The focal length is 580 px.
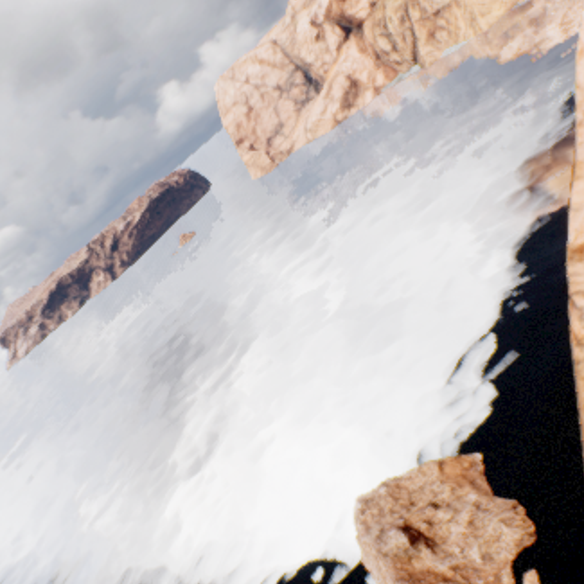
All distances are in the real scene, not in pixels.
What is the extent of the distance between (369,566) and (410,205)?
48223mm

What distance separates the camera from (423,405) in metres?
42.5

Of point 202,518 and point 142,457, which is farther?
point 142,457

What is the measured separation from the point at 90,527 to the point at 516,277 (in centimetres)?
4851

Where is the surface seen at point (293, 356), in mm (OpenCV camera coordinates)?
(-279, 6753, 60962)

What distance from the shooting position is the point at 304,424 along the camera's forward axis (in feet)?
163

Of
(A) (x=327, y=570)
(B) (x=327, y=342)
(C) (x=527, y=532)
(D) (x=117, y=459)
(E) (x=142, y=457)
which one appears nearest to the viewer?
(C) (x=527, y=532)

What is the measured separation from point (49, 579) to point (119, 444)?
753 inches

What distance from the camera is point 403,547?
31.3 m

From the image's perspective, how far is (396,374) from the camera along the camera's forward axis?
47352 mm

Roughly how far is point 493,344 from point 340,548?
1773 cm

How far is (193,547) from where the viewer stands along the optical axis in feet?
150

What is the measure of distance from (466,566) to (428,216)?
143 ft

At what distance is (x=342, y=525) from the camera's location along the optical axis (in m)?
38.0

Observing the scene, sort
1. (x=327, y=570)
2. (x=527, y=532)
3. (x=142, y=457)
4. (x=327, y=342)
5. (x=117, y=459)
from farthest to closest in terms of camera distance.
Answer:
(x=117, y=459) → (x=142, y=457) → (x=327, y=342) → (x=327, y=570) → (x=527, y=532)

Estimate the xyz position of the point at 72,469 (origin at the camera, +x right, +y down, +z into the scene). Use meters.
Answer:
(-30.72, 24.68, 76.38)

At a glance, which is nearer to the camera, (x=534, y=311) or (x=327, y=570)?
(x=327, y=570)

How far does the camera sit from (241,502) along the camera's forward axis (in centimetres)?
4656

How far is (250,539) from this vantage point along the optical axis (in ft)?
139

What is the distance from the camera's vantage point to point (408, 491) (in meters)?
35.2

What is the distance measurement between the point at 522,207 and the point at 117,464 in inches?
2059

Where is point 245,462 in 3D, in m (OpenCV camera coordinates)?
(-4.47, 15.03, 50.76)

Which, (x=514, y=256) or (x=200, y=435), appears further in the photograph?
(x=200, y=435)
